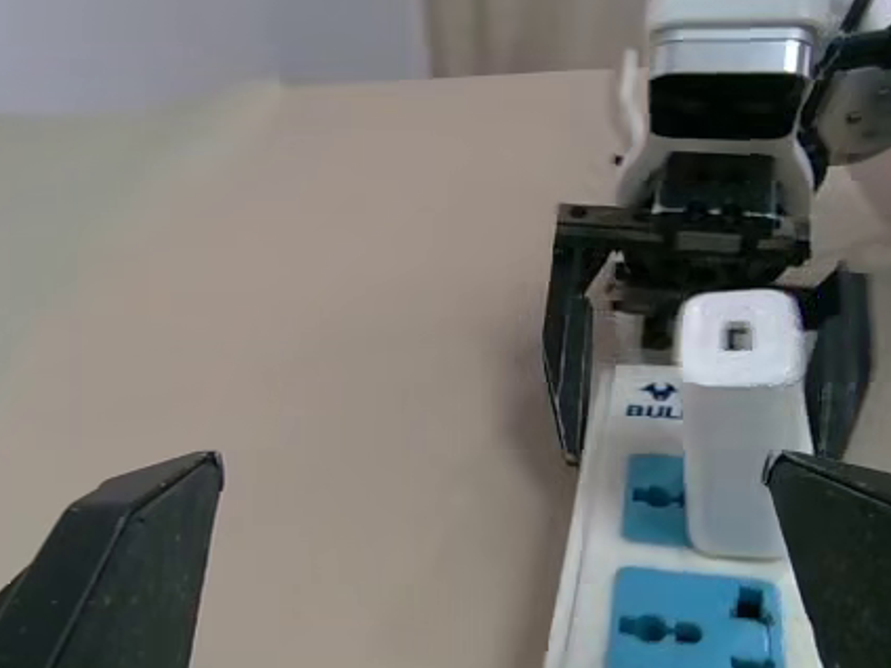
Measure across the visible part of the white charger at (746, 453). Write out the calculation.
Real size ≈ 5.8 cm
Edges: (739, 290), (751, 557)
Size in pixels = sqrt((751 - 739)^2 + (557 - 290)^2) = 267 px
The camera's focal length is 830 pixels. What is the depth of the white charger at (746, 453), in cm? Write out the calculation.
Depth = focal length * real size / size in pixels = 830 * 5.8 / 267 = 18.0 cm
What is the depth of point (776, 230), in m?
0.253
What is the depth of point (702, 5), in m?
0.218
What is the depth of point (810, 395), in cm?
22.3
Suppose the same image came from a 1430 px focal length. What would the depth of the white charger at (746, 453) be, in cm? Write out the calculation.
Depth = focal length * real size / size in pixels = 1430 * 5.8 / 267 = 31.1 cm
